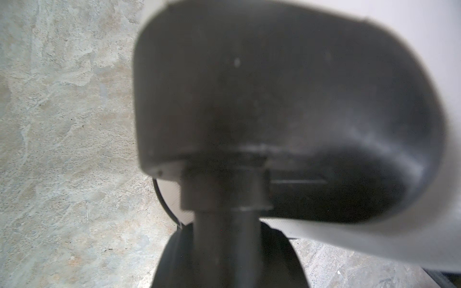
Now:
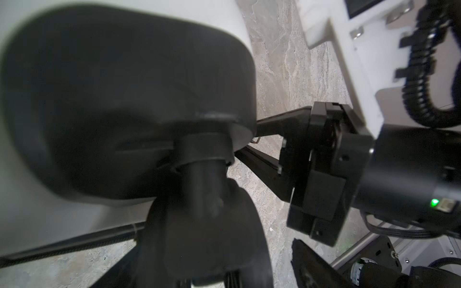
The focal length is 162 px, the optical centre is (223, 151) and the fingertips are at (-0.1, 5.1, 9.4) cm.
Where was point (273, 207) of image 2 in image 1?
[345, 251]
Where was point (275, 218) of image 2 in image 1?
[344, 263]
